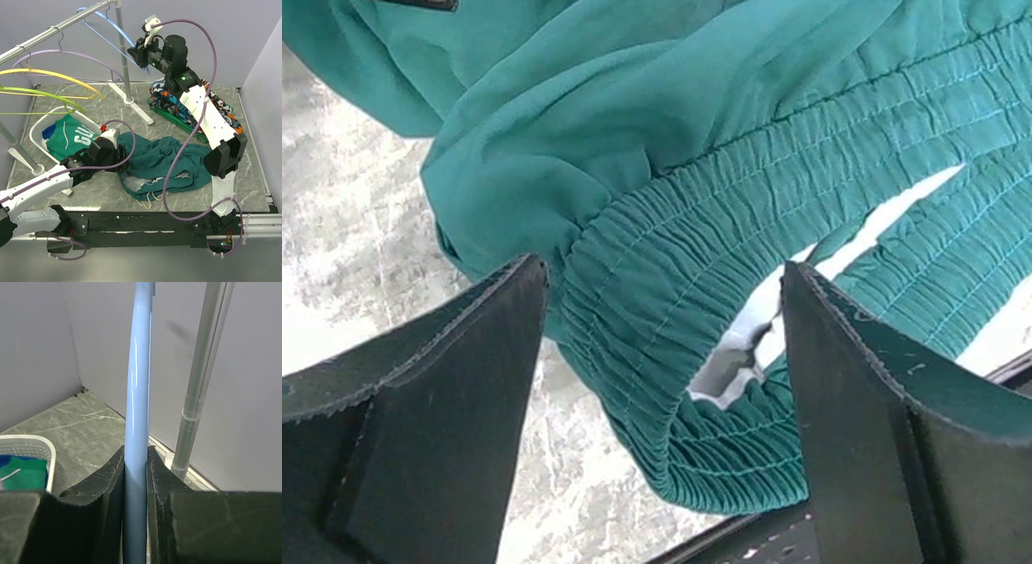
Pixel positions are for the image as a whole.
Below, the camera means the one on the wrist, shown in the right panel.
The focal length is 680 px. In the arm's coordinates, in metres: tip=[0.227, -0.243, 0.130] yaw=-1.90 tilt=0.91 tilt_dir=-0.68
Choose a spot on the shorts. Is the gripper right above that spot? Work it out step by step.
Shorts: pixel (745, 33)
Spot straight below the gripper: (615, 254)
Error right in the picture: about 0.039 m
Error up in the picture: about 0.062 m
Picture right, in the arm's axes = (cos(yaw), sin(yaw)) = (cos(-1.90), sin(-1.90)) = (-0.323, -0.946)
Picture up, in the arm's axes = (-sin(yaw), cos(yaw)) = (0.946, -0.323)
Move = error right * picture right + error up * picture up = 0.039 * (-0.323, -0.946) + 0.062 * (0.946, -0.323) = (0.046, -0.057) m
New position = tip + move = (0.227, -0.243) + (0.046, -0.057) = (0.273, -0.300) m
Distance to move = sqrt(0.046^2 + (-0.057)^2) = 0.073 m
Lined up (within 0.02 m)? 0.073 >= 0.02, so no
